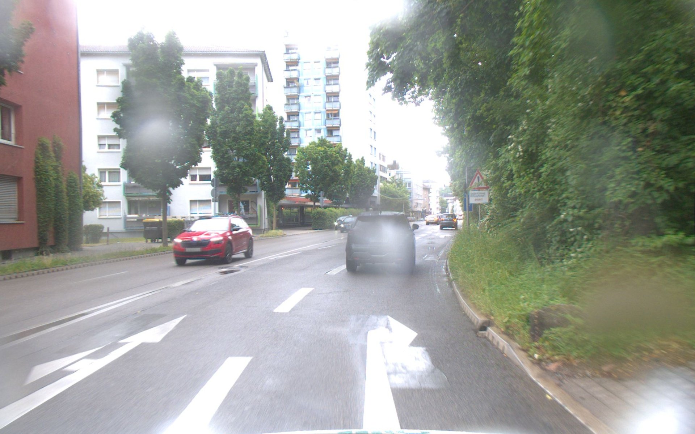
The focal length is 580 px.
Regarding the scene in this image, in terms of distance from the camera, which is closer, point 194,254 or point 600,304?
point 600,304

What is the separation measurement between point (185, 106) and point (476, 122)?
16.1 meters

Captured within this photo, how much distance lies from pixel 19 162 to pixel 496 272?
770 inches

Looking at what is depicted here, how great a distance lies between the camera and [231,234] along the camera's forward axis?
1943 centimetres

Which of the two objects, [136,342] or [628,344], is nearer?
[628,344]

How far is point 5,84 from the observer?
52.3 ft

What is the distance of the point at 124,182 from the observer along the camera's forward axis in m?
51.0

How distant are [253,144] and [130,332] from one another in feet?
117

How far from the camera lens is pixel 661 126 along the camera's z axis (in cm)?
676

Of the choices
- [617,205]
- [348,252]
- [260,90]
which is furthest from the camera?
[260,90]

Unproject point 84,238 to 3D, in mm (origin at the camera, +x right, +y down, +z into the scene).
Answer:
(-12832, 1127, 27861)

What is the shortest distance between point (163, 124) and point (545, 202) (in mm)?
20988

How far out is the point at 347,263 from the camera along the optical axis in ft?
48.8

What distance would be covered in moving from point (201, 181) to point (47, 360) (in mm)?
47073

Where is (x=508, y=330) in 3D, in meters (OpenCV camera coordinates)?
(1.87, 1.34, 7.03)

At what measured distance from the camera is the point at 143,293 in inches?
449

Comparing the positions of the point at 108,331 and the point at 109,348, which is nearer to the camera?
the point at 109,348

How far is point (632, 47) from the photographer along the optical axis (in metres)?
7.07

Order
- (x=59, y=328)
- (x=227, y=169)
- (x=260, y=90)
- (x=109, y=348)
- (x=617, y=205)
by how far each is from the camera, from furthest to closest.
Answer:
(x=260, y=90)
(x=227, y=169)
(x=59, y=328)
(x=617, y=205)
(x=109, y=348)

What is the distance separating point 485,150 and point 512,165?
5.94 meters

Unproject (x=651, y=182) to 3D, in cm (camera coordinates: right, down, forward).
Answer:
(363, -36, 711)

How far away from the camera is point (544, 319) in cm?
630

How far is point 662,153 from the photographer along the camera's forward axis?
7.00 metres
